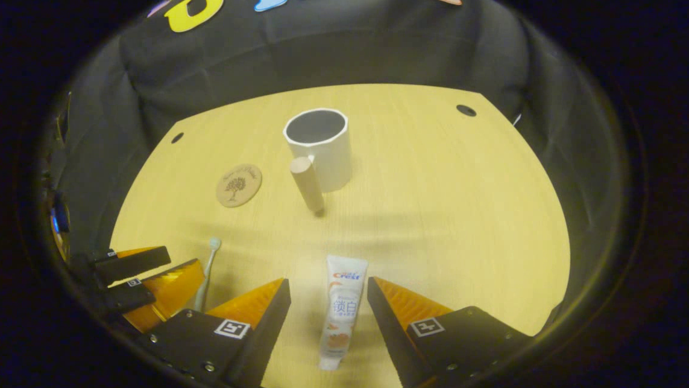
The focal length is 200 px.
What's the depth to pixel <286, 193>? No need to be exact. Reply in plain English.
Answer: Roughly 0.29 meters.
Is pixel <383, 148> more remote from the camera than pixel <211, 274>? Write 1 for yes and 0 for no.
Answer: 1
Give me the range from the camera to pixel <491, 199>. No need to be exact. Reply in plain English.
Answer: Roughly 0.25 meters from the viewpoint.
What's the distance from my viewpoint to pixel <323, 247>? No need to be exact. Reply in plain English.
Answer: 0.23 meters from the camera.
